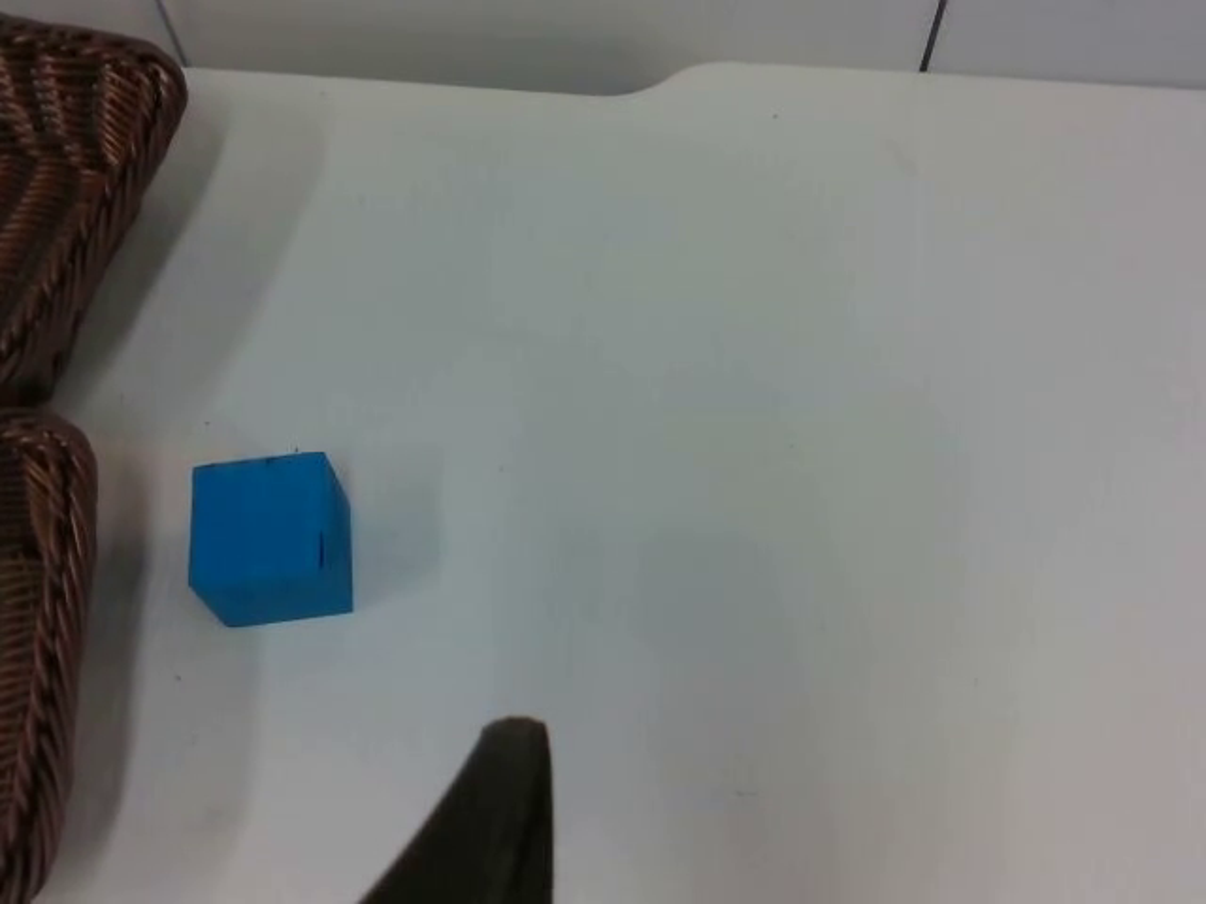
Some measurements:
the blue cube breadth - 64 mm.
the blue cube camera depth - 427 mm.
